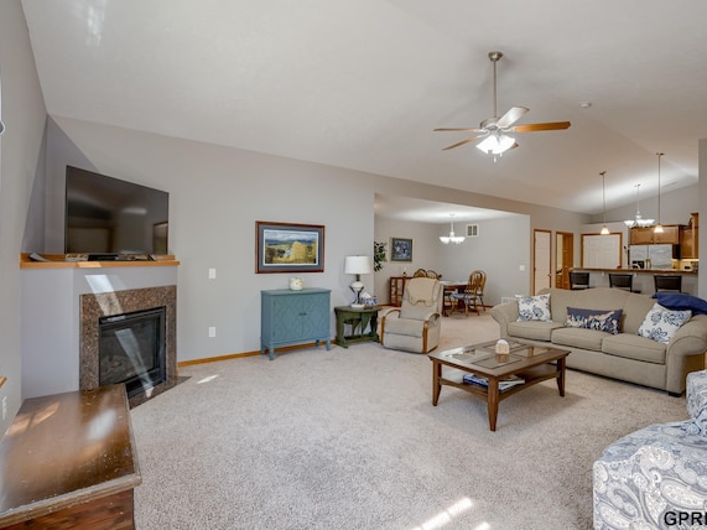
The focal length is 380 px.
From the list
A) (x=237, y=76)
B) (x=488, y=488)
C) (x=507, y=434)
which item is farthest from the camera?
(x=237, y=76)

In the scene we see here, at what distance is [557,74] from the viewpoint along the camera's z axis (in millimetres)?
3558

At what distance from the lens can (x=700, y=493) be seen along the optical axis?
1361 mm

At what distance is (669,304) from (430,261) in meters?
6.98

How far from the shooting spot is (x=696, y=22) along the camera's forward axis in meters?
2.62

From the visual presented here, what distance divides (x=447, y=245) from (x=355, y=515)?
9.46 metres

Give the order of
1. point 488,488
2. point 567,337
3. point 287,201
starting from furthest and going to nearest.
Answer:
1. point 287,201
2. point 567,337
3. point 488,488

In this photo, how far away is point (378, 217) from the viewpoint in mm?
9214

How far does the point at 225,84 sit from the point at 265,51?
55cm

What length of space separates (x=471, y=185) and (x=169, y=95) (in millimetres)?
4990

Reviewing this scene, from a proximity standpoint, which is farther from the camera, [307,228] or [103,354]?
[307,228]

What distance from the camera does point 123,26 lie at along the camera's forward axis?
2666 millimetres

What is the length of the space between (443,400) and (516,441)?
77 cm

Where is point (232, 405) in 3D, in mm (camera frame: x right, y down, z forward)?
(-996, 1153, 3115)

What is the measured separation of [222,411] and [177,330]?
151 centimetres

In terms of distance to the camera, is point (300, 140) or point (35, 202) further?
point (300, 140)

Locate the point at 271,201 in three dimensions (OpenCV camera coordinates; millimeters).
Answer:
(-1031, -806, 4792)

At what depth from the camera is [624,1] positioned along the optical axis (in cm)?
247

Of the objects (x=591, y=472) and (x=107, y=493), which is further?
(x=591, y=472)

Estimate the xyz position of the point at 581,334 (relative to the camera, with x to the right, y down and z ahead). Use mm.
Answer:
(2395, 735, 4008)

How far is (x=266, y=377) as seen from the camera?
387 centimetres

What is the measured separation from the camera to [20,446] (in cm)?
155

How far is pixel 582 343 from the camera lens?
3.96 metres
